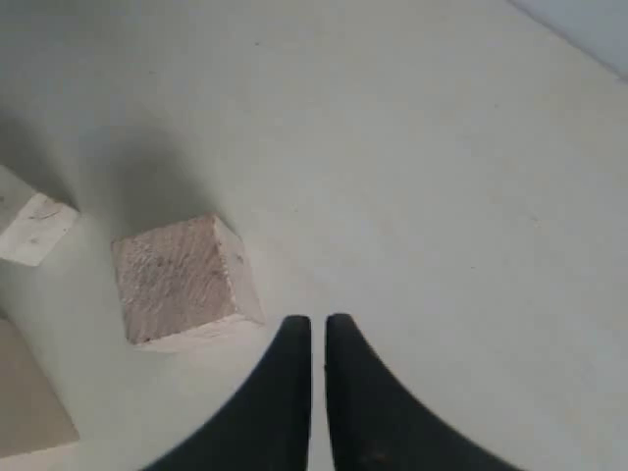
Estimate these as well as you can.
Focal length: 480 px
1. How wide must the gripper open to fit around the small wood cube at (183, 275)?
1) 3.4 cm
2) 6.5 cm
2
